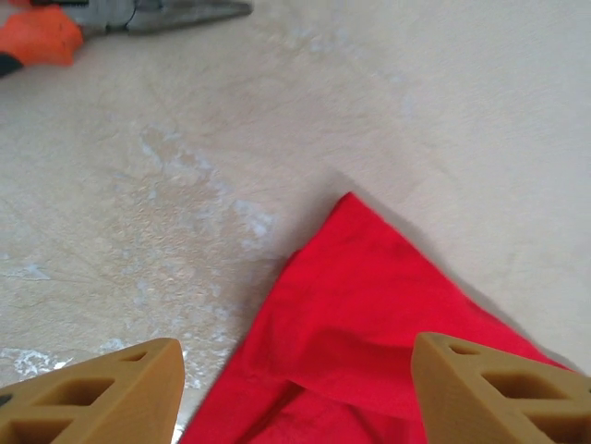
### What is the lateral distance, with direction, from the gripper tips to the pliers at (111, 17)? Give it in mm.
left by 73 millimetres

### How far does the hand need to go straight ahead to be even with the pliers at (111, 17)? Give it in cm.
9.2 centimetres

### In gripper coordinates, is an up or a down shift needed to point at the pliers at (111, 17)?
up

